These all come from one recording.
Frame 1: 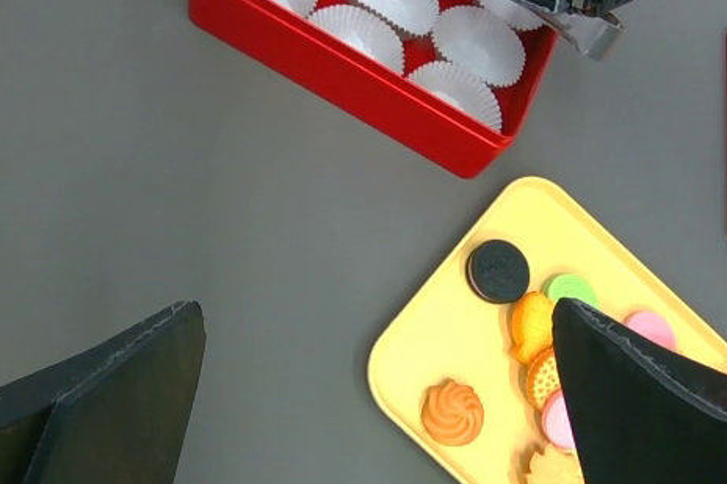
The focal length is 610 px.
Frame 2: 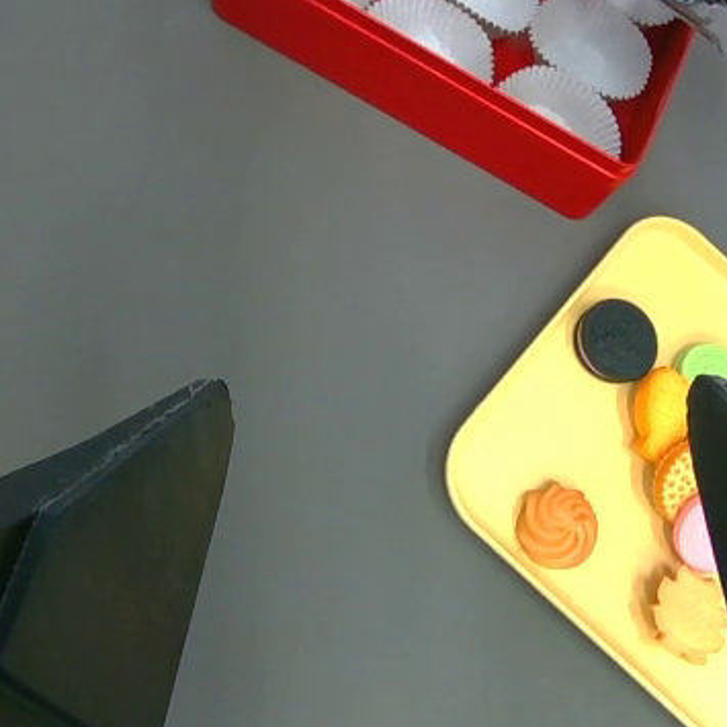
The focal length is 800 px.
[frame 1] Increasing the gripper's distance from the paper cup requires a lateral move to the left.
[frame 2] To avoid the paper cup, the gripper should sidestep left.
